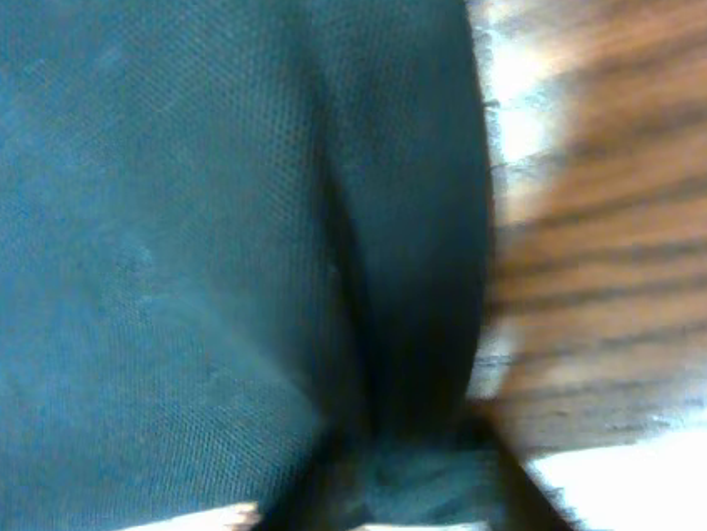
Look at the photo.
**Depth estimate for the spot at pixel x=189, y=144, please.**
81 millimetres

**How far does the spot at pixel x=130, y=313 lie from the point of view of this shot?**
98 millimetres

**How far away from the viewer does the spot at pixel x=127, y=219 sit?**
89 millimetres

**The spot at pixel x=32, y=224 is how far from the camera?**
94 millimetres

